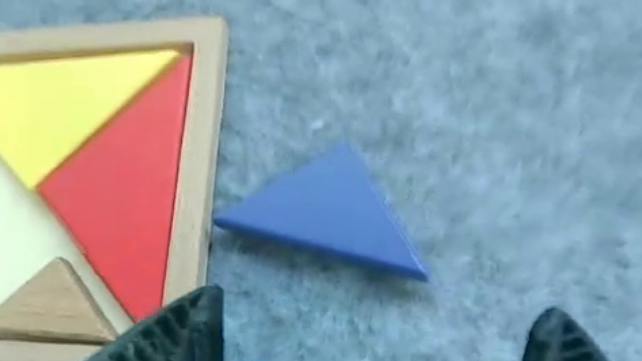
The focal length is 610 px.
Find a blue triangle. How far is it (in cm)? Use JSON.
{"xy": [327, 213], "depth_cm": 17.9}
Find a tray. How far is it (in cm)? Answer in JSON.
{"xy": [206, 132], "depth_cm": 19.8}
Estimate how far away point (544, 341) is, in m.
0.107
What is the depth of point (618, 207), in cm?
17.2
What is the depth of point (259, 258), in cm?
19.0
